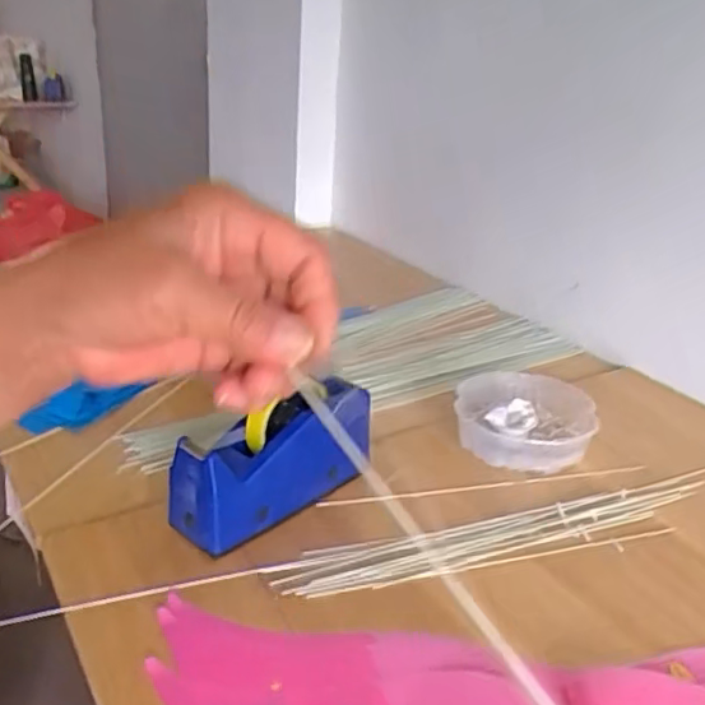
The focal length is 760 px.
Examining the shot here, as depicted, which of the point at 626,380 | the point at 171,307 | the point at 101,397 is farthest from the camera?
the point at 626,380

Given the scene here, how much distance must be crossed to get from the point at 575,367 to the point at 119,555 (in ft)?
2.174

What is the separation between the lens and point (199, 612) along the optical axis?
1.966ft

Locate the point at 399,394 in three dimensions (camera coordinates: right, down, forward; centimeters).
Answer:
(6.0, 5.3, 95.6)

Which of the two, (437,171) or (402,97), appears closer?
(402,97)

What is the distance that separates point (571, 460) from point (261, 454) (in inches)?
13.37

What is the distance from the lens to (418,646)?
0.576m

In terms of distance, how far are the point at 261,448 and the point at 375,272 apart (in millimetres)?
620

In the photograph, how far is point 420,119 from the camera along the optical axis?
814 mm

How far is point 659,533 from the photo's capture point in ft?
2.351

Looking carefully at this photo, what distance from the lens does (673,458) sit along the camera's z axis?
0.824 metres

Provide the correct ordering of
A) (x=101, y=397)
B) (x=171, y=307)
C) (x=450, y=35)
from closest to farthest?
(x=171, y=307) → (x=450, y=35) → (x=101, y=397)

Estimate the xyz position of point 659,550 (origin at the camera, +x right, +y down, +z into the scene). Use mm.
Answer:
(282, 182, 695)

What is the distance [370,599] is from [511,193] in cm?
64.1

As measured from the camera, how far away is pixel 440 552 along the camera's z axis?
0.664 metres

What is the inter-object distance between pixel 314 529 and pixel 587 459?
1.022ft

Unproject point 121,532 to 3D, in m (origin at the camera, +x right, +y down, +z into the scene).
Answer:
(-0.213, 0.166, 0.695)

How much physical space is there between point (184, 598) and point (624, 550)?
1.290ft

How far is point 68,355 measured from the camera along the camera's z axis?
0.279 metres

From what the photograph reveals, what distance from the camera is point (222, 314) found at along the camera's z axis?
0.267 m

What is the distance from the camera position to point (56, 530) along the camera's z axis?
0.694 m

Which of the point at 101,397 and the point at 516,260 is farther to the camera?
the point at 516,260
